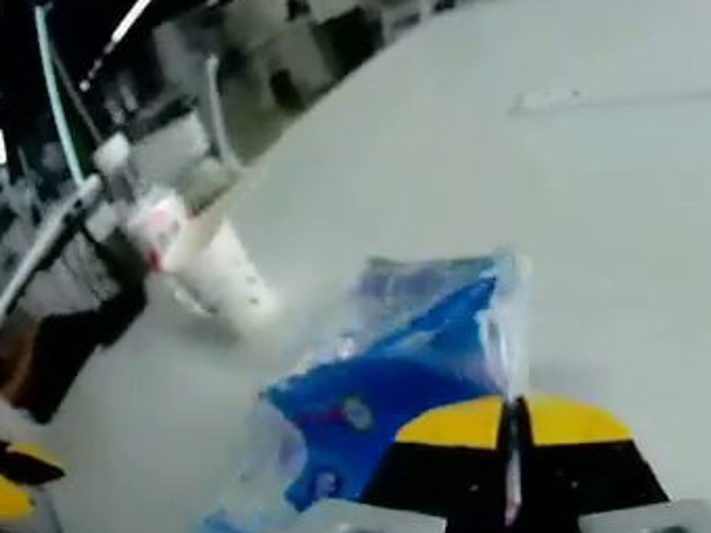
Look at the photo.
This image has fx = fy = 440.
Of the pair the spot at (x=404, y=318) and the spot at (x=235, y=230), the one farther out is the spot at (x=235, y=230).
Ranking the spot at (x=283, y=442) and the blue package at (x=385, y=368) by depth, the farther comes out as the spot at (x=283, y=442).
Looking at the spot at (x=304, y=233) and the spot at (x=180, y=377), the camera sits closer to the spot at (x=180, y=377).
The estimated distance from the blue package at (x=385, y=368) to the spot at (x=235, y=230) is 41 cm.
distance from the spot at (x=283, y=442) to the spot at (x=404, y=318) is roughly 10 cm
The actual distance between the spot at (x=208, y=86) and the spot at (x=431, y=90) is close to 106 cm.
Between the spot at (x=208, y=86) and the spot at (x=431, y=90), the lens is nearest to the spot at (x=431, y=90).
